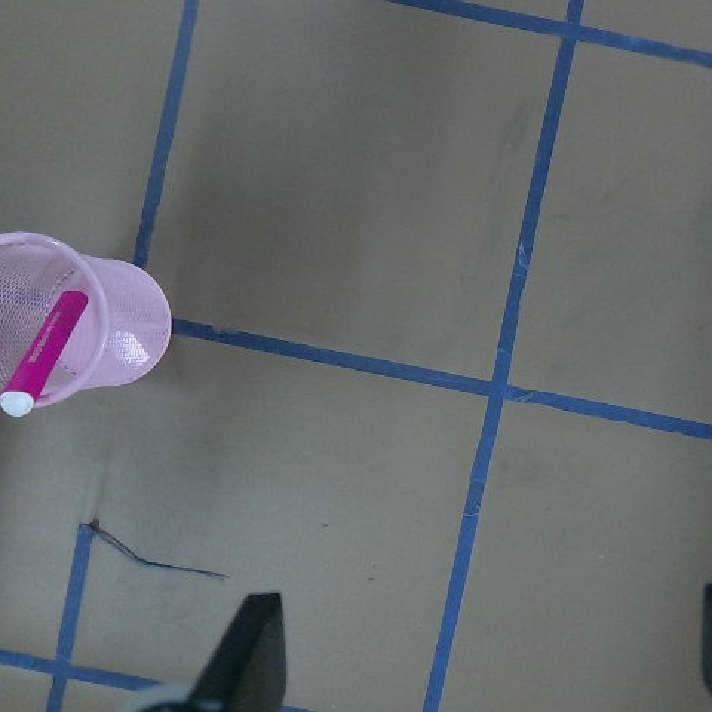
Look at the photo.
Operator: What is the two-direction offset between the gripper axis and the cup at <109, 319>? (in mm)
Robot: 181 millimetres to the left; 57 millimetres up
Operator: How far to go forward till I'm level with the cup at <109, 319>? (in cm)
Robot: ~19.6 centimetres
